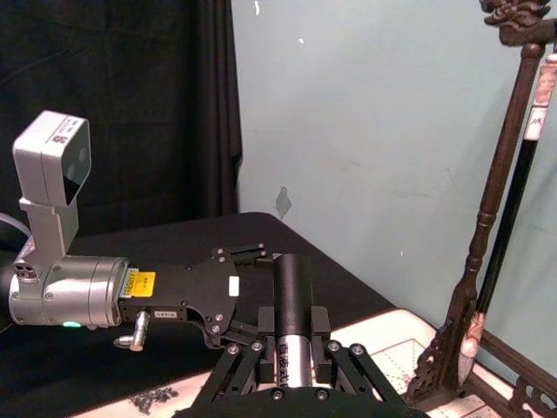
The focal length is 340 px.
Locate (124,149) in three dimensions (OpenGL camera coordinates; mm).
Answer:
(-368, 146, -827)

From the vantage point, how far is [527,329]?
1.165 feet

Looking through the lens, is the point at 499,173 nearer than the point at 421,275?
Yes

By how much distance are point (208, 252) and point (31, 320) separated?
37.7cm

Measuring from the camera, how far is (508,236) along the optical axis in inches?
9.67

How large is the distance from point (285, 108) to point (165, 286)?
20.68 inches

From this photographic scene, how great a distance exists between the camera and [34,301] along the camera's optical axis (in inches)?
10.10

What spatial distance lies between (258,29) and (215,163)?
34.7 centimetres

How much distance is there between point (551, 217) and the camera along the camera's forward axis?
323mm

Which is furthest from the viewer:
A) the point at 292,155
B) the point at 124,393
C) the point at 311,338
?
the point at 292,155

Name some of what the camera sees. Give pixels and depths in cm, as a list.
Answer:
- marker (292, 317): 15.9 cm

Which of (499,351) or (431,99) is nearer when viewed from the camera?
(499,351)

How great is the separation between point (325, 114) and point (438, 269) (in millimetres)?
320

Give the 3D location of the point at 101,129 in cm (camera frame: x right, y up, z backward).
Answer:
(-40.3, 18.5, -78.6)

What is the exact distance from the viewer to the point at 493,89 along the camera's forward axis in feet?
1.162

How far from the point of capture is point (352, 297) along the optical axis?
516 millimetres

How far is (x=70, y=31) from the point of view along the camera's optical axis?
2.310 feet

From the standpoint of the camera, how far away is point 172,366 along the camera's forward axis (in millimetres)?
378
